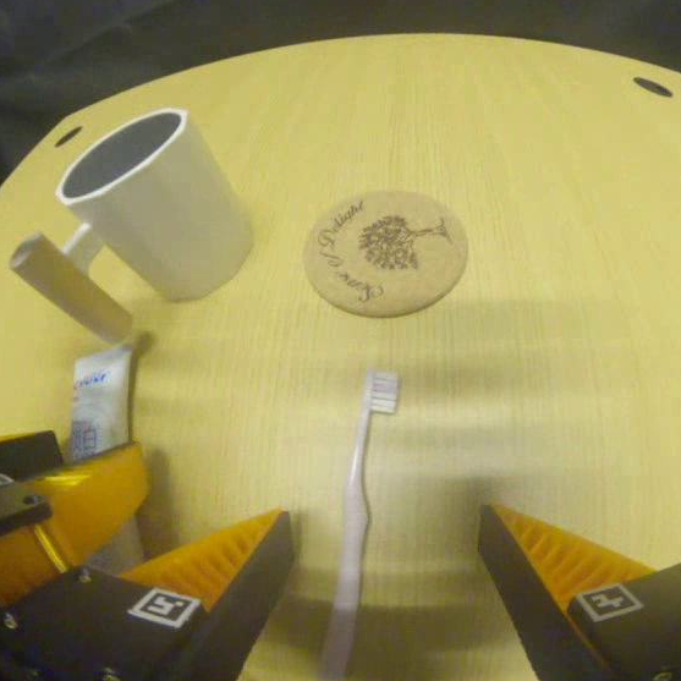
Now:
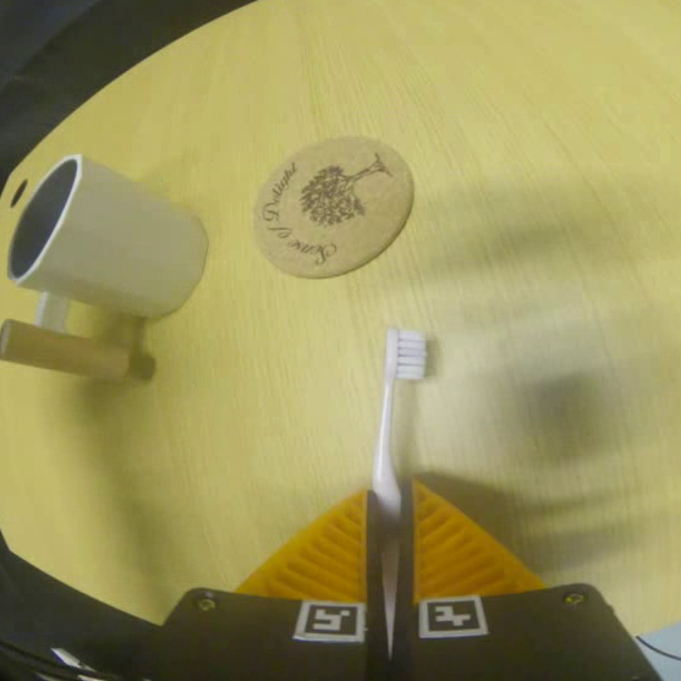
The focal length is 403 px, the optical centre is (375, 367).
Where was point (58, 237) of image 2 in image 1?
[136, 174]
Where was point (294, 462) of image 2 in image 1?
[266, 486]
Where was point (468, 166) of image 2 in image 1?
[521, 255]
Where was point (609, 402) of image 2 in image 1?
[590, 492]
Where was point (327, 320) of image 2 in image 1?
[349, 356]
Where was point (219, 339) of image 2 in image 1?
[229, 342]
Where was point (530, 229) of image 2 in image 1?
[560, 324]
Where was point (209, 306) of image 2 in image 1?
[231, 307]
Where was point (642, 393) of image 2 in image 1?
[621, 489]
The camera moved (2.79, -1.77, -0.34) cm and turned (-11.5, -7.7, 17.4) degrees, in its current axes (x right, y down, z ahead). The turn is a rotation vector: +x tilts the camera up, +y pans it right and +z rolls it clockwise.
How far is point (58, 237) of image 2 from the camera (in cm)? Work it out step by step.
In image 1: (136, 174)
Lens distortion: too large to triangulate
Depth ≈ 11.4 cm
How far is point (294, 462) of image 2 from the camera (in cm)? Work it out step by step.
In image 1: (266, 486)
Lens distortion: too large to triangulate
Depth ≈ 18.1 cm
